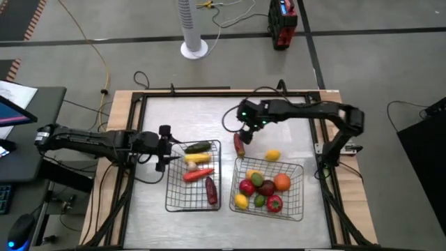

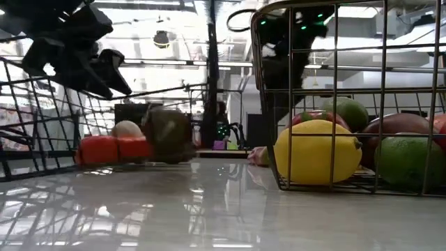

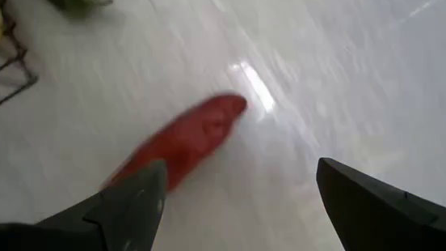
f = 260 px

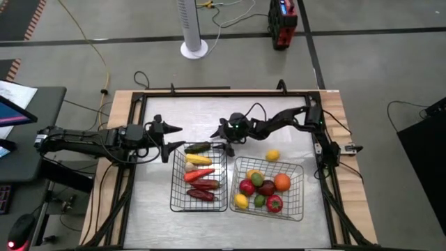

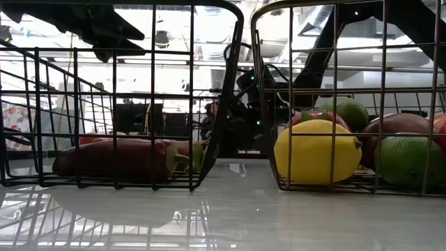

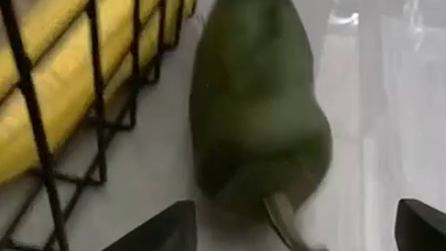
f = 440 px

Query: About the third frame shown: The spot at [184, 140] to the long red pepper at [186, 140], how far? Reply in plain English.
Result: About 0.2 cm, straight-line.
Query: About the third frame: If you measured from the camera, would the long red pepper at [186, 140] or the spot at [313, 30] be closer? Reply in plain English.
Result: The nearer one is the long red pepper at [186, 140].
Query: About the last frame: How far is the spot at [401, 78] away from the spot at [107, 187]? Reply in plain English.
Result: ~13.8 cm
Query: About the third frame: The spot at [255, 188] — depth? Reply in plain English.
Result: Close to 21.6 cm.
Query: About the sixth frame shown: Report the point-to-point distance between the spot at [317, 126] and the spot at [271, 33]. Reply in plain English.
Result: ~4.1 cm
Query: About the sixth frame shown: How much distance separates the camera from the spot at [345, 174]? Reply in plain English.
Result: Somewhere near 15.9 cm.
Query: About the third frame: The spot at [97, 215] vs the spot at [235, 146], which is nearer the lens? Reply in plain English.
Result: The spot at [97, 215], by the look of it.
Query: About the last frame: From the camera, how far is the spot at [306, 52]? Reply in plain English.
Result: Somewhere near 15.3 cm.
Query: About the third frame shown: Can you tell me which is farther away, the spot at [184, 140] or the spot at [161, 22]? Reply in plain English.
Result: That's the spot at [161, 22].
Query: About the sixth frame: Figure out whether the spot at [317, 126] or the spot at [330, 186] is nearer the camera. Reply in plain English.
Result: The spot at [317, 126], I think.
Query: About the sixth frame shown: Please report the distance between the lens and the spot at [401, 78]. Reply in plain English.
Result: That's 20.0 cm.
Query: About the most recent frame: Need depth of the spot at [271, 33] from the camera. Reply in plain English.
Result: I'd estimate 15.0 cm.
